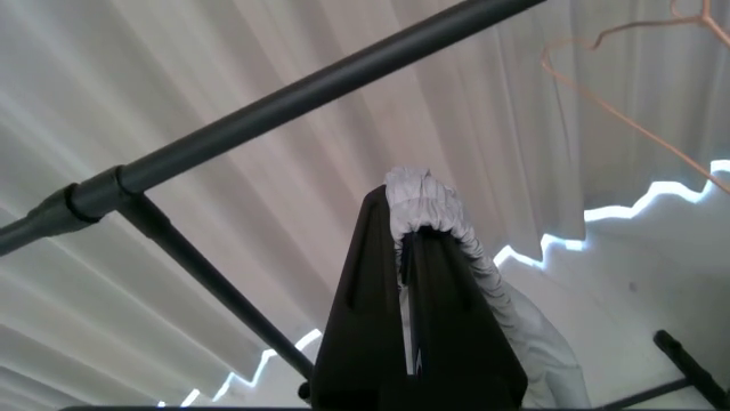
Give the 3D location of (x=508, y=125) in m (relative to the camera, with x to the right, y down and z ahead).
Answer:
(0.418, -0.229, 1.050)

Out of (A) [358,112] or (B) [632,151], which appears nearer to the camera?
(A) [358,112]

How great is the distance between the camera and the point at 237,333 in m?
1.409

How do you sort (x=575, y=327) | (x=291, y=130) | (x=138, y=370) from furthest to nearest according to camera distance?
1. (x=138, y=370)
2. (x=575, y=327)
3. (x=291, y=130)

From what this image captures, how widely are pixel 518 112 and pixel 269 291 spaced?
38.71 inches

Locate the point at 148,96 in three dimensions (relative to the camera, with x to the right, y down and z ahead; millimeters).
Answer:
(-485, -247, 835)

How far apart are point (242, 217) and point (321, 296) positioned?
44.7cm

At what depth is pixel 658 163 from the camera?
4.132 ft

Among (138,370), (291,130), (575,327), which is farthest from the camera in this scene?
(138,370)

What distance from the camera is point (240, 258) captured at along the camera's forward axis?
46.29 inches

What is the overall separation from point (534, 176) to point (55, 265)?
4.810ft

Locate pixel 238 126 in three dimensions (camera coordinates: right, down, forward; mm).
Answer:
(-90, -58, 270)

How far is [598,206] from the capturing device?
4.391 ft

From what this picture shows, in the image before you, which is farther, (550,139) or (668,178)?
(668,178)

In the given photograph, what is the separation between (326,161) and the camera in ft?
3.400

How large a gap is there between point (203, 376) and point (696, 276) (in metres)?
1.738

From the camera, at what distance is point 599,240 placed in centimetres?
131.6

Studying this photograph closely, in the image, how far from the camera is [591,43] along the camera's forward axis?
0.952 meters

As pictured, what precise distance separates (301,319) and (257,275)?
0.884 ft

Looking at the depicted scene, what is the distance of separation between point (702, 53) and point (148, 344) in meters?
1.936

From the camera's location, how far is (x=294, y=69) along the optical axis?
864mm

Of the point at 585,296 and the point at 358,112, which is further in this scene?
the point at 585,296

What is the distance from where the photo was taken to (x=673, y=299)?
42.75 inches
